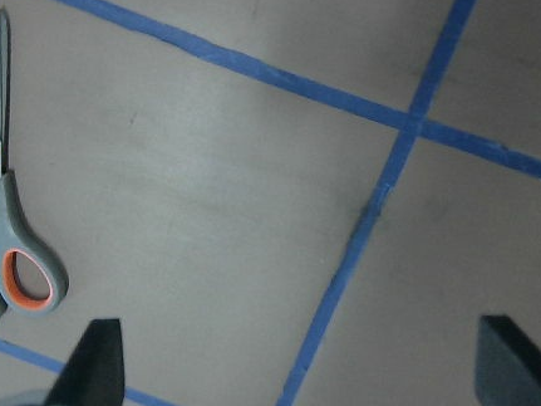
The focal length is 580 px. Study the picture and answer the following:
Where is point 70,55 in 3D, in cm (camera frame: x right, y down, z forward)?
(-11.2, -8.2, 31.7)

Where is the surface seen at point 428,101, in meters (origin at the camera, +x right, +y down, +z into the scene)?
(0.085, -0.054, 0.310)

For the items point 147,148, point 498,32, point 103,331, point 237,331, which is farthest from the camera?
point 237,331

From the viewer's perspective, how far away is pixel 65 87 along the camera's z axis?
1.061ft

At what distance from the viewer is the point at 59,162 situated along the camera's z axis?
1.117 ft

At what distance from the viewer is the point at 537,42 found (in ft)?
0.969

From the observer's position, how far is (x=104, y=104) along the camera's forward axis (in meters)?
0.326

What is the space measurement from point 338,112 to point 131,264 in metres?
0.158

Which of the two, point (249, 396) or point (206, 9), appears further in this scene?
point (249, 396)

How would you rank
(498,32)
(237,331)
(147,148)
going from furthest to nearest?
(237,331) → (147,148) → (498,32)

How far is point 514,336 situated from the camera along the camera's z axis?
13.9 cm

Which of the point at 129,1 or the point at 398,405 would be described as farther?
the point at 398,405

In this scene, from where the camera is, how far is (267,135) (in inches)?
12.77

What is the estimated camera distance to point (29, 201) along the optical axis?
0.351 metres

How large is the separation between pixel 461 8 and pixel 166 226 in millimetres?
204

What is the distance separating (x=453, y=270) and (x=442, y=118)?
9.1 centimetres

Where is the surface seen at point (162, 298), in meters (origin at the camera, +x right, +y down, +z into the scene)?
(-0.068, 0.060, 0.368)

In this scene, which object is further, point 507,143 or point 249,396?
point 249,396

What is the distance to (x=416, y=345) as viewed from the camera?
364mm

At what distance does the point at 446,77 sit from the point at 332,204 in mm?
93

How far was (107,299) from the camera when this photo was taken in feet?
1.221

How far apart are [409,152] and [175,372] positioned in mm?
207

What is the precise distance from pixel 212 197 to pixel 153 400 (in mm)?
153
